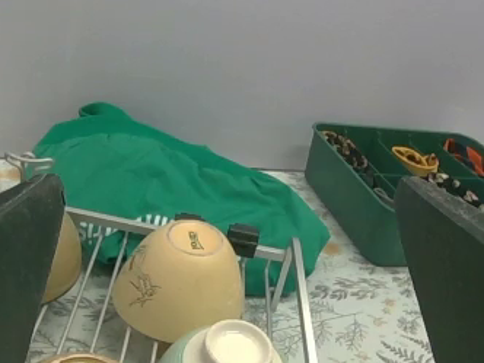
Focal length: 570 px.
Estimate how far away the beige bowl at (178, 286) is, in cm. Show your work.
Physical size ≈ 10.6 cm
Opposite edges: (114, 302), (237, 259)
Apparent size = √((237 - 114)² + (302 - 259)²) = 130 px
Depth = focal length × physical size / apparent size = 570 × 10.6 / 130 = 46.5 cm
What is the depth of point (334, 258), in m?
0.684
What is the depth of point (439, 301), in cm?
12.2
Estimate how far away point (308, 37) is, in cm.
80.5
